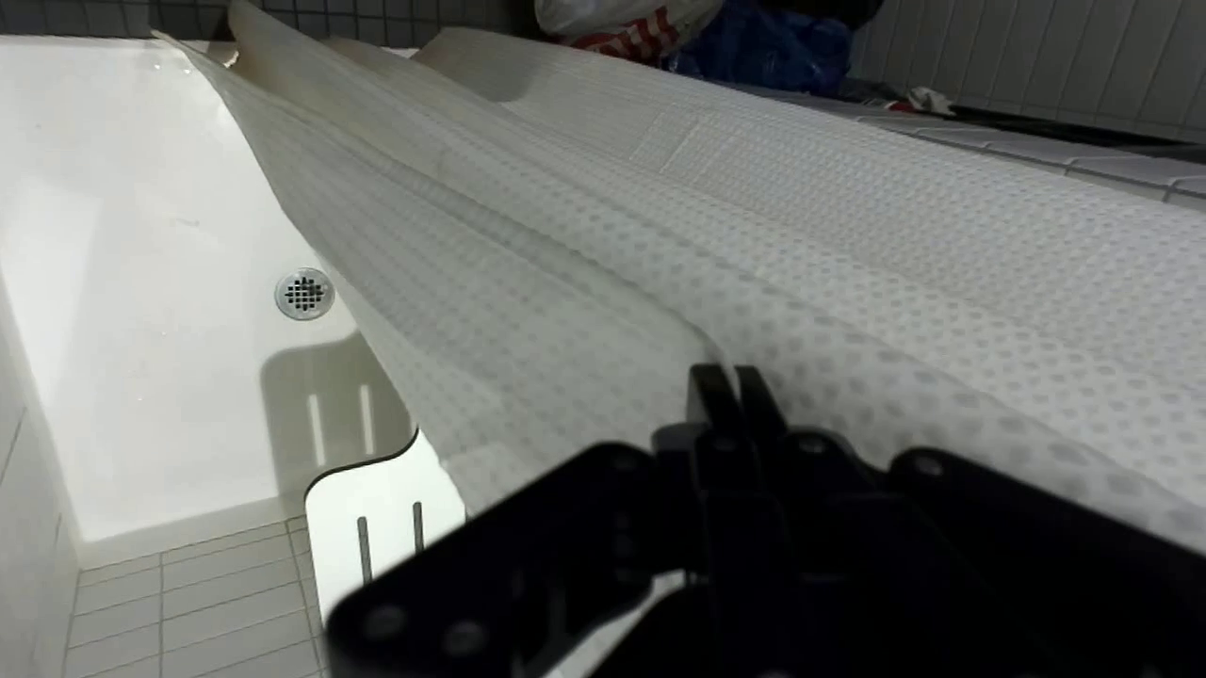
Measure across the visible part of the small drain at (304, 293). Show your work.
Physical size ≈ 10.8 cm
Edge pixels: (304, 268), (304, 319)
Size in pixels = 319 - 268 = 51 px
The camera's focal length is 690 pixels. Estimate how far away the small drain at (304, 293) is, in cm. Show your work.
Distance from the camera = focal length · physical size / size in pixels = 690 · 10.8 / 51 = 146.1 cm
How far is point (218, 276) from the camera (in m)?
1.340
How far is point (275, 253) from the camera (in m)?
1.379
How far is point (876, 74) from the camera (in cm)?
182.8
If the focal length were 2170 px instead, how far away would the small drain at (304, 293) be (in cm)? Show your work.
Distance from the camera = focal length · physical size / size in pixels = 2170 · 10.8 / 51 = 459.5 cm
